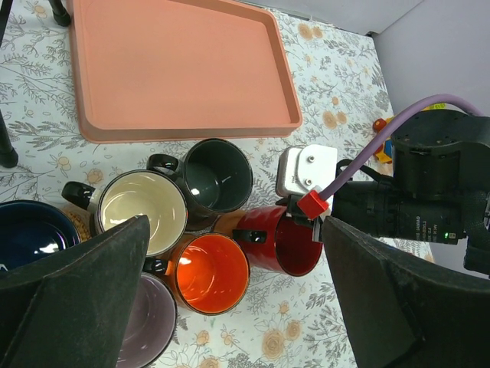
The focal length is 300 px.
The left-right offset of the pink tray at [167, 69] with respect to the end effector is 11 cm left.
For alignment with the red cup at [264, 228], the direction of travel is right.
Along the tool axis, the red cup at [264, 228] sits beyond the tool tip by 11 cm.
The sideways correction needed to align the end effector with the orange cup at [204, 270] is 4 cm left.
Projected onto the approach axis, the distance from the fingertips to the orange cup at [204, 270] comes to 9 cm.
